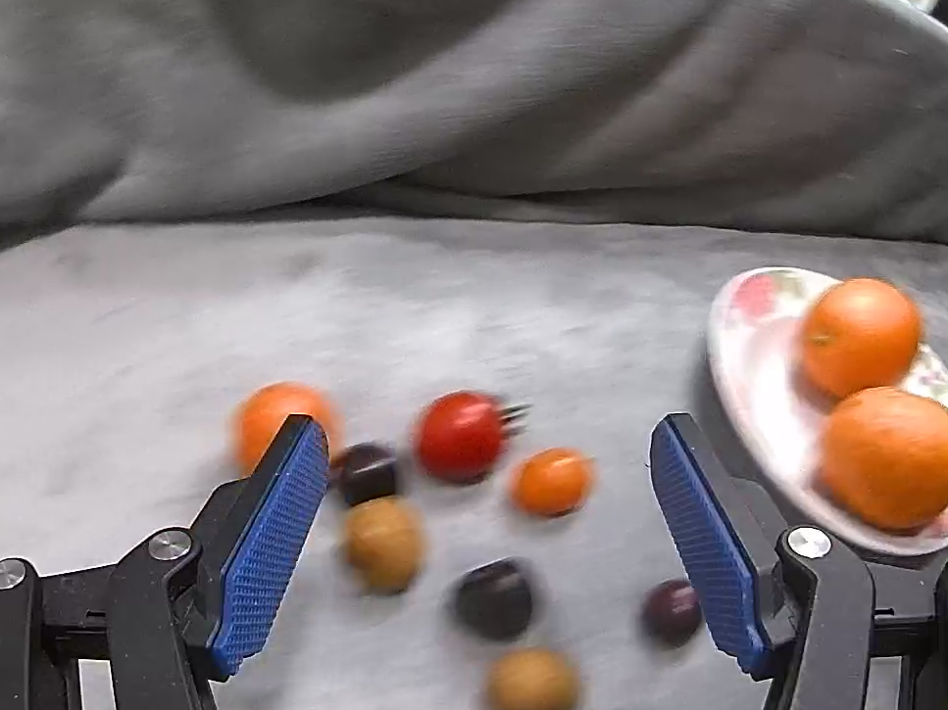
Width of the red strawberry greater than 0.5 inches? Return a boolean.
True

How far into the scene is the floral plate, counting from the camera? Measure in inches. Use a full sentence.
The picture puts the floral plate at a depth of 11.1 inches.

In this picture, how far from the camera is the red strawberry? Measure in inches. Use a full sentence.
The picture puts the red strawberry at a depth of 8.0 inches.

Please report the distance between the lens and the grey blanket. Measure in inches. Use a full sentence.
Along the camera's viewing axis, the grey blanket is 10.4 inches out.

